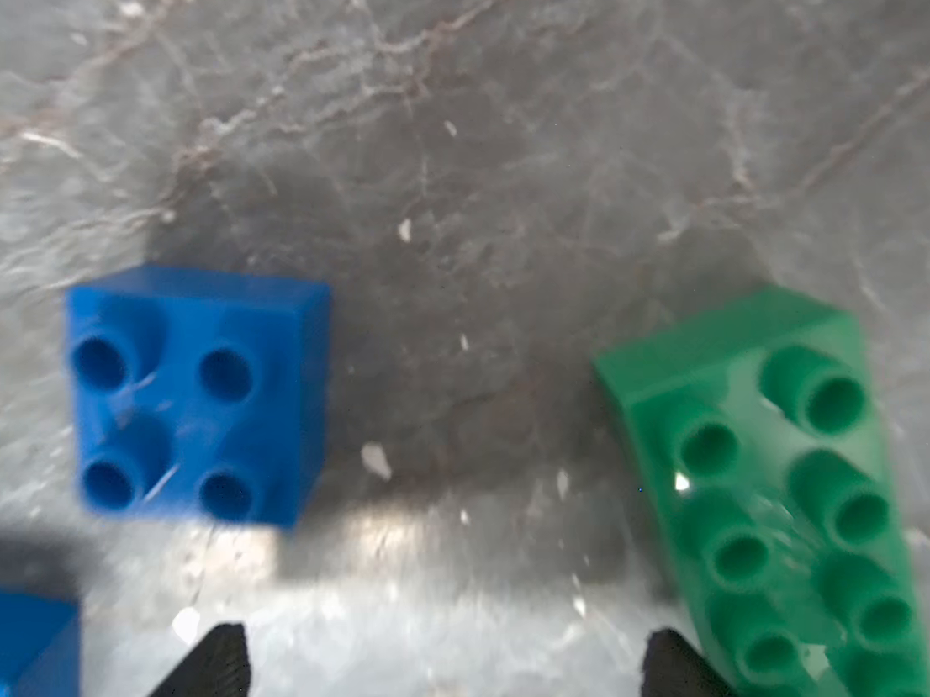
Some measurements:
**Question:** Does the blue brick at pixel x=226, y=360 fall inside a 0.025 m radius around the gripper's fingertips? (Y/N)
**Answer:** N

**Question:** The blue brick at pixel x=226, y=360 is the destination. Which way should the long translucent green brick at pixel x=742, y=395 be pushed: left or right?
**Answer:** Left

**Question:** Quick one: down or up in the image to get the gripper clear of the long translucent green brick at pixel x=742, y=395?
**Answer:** Down

